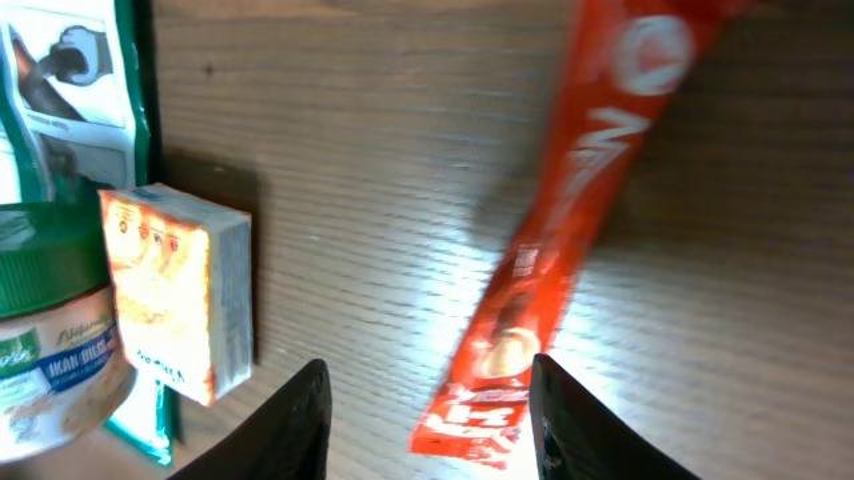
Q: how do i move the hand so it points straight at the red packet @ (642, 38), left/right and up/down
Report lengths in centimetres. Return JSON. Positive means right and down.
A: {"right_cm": 5.0, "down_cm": -7.2}
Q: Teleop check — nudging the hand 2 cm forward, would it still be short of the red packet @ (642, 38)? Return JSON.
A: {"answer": true}
